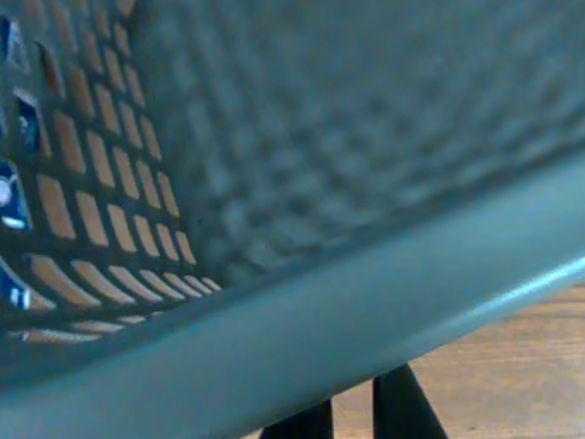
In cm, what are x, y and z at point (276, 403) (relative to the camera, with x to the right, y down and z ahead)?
(-0.2, 2.4, 7.6)

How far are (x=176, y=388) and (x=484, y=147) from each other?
292 millimetres

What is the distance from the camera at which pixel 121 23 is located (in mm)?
357

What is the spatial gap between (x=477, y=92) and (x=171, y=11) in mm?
205

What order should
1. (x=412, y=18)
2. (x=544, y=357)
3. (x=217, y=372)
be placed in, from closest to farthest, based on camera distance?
(x=217, y=372), (x=544, y=357), (x=412, y=18)

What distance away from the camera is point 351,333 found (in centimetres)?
7.6

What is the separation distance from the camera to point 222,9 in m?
0.37

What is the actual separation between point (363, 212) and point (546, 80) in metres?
0.15

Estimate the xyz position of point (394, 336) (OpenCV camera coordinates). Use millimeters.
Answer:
(14, 16, 75)

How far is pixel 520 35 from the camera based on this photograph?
34.2cm

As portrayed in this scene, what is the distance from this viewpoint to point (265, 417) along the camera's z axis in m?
0.08

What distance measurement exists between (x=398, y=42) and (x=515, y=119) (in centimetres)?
9.0

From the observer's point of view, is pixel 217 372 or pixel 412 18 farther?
pixel 412 18

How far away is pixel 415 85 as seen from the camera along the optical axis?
0.34 meters

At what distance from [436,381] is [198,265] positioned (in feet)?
0.51

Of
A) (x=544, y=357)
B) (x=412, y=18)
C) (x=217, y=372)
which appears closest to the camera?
(x=217, y=372)

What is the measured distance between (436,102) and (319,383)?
293mm

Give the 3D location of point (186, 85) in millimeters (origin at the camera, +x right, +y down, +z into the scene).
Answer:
(-65, -85, 360)

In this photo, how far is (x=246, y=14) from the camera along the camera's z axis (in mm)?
367

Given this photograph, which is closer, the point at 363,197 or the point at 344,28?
the point at 363,197

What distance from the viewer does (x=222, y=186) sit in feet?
1.12

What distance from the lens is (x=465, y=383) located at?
1.072 feet
